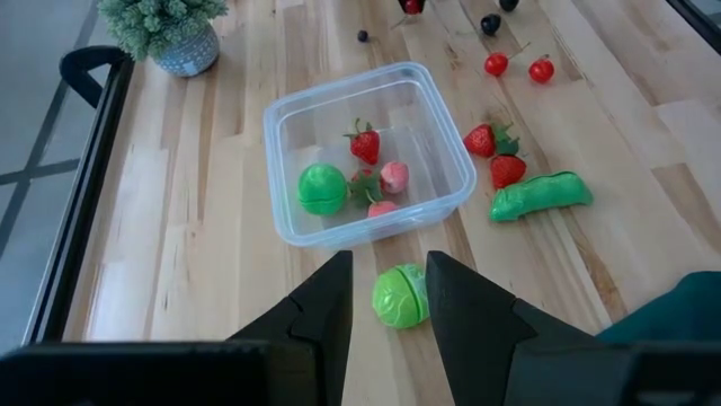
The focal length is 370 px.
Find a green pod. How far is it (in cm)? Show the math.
Position in the image: (549, 191)
Opposite edges: (491, 205), (585, 186)
Apparent span = √((585 - 491)² + (205 - 186)²) = 96 px
Actual span ≈ 8.3 cm
Distance = focal length · actual span / apparent span = 370 · 8.3 / 96 = 32.0 cm
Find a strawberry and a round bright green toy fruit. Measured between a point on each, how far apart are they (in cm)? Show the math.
Strawberry: pixel (507, 164), depth ≈ 34.2 cm
Round bright green toy fruit: pixel (399, 300), depth ≈ 29.0 cm
Offset in the image plane ≈ 15.7 cm
Depth offset = 34.2 - 29.0 = 5.2 cm
Straight-line distance = √(offset in the image plane² + depth offset²) = √(15.7² + 5.2²) = 16.5 cm
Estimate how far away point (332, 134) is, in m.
0.43
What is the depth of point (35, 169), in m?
1.95
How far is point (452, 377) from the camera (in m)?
0.09
